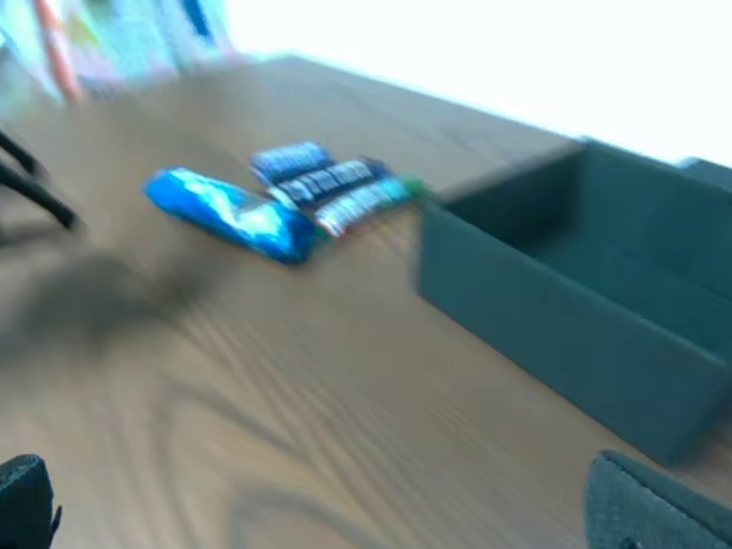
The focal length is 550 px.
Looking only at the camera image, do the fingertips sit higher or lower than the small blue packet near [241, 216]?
Lower.
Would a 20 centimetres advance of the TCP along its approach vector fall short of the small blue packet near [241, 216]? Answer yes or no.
Yes.
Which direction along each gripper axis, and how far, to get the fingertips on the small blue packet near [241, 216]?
Left by 5.9 centimetres / down by 5.8 centimetres / forward by 36.8 centimetres.
